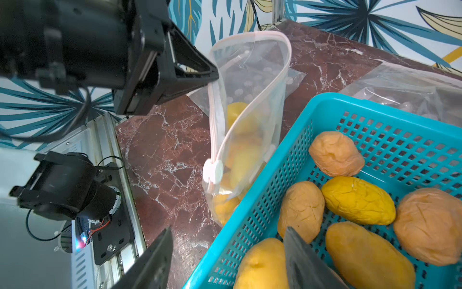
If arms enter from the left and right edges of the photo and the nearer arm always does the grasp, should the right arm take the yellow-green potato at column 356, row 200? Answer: Yes
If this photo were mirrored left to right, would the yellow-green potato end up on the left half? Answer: Yes
